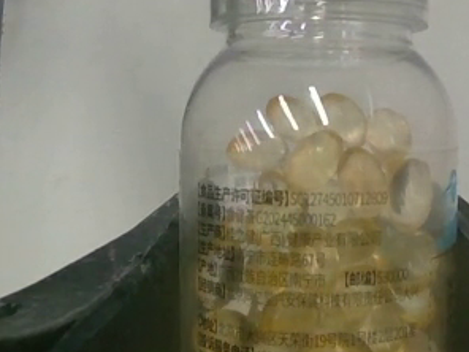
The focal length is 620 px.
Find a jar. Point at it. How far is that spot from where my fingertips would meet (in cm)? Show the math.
Where the fingertips would meet: at (319, 196), depth ≈ 14.9 cm
Jar: at (317, 181), depth ≈ 9.1 cm
Forward = object depth - fingertip depth = 9.1 - 14.9 = -5.8 cm
Right of the fingertips ≈ 0.0 cm
Down from the fingertips ≈ -0.9 cm
Total distance = sqrt(forward^2 + right^2 + down^2) = sqrt((-5.8)^2 + 0.0^2 + (-0.9)^2) = 5.9 cm
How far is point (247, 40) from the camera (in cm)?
9.7
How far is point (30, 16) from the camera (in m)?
0.524
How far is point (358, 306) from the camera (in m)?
0.092
